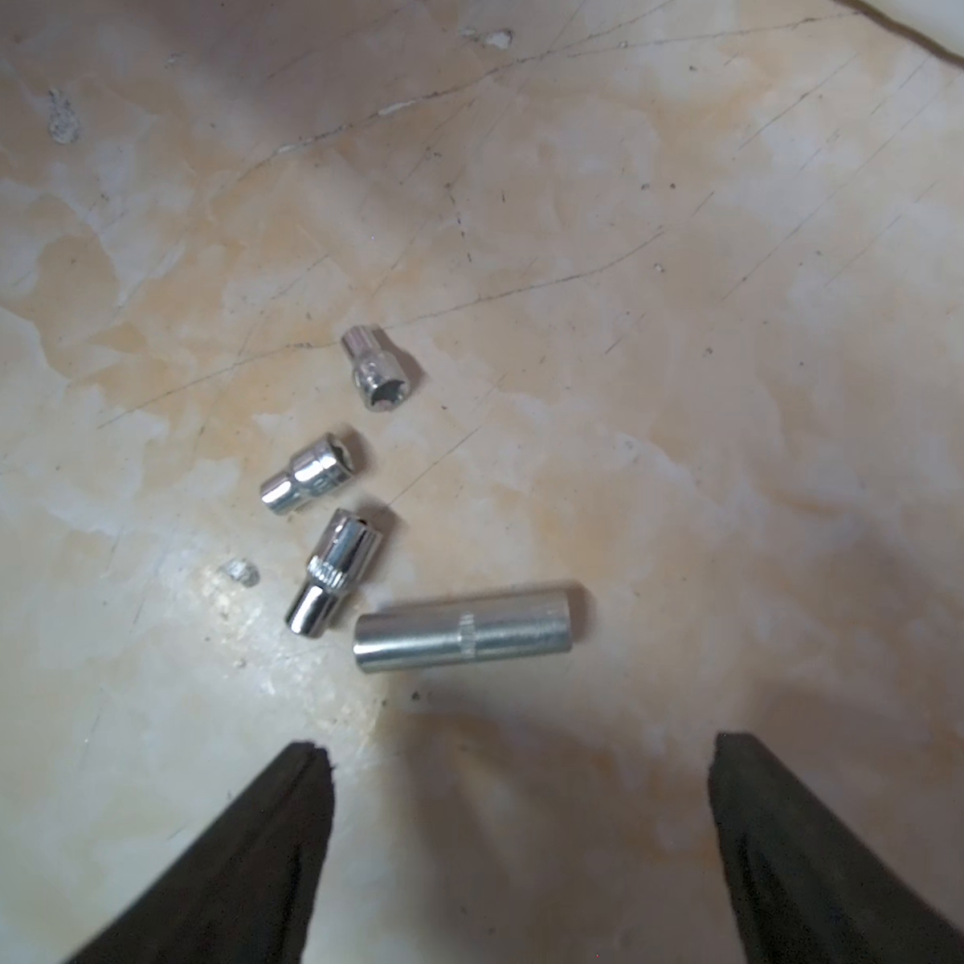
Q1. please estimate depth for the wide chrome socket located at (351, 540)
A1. ~11.9 centimetres.

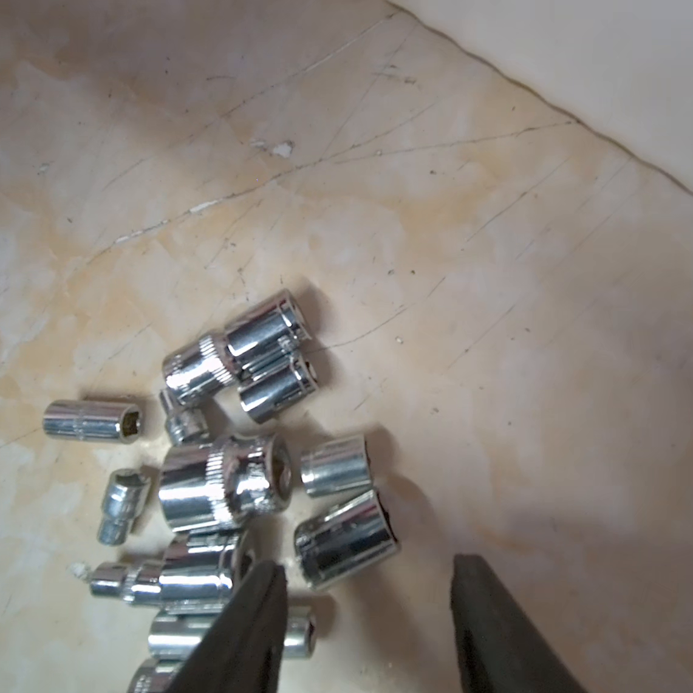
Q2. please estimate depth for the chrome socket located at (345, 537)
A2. ~11.3 centimetres.

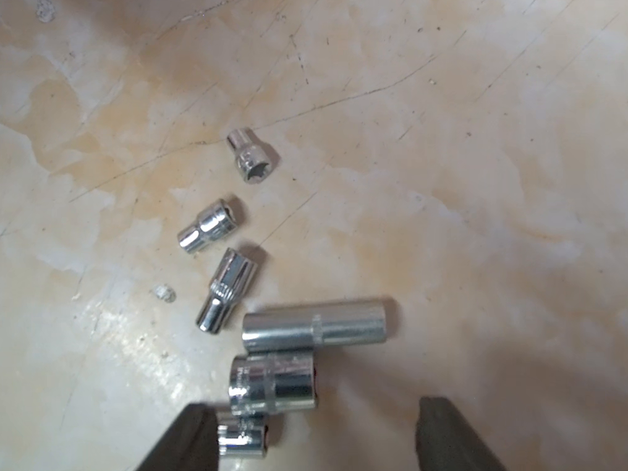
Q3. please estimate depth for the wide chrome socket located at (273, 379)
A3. ~12.5 centimetres.

